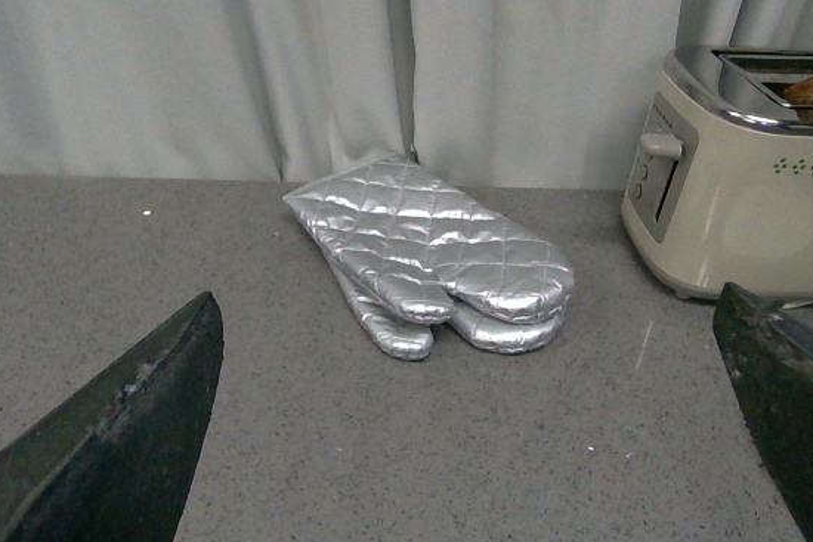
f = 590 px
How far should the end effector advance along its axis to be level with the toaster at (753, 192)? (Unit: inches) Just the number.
12
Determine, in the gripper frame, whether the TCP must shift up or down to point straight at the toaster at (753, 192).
down
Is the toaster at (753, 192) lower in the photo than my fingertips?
no
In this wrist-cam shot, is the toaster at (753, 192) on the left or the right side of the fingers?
right
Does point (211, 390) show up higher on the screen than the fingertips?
no
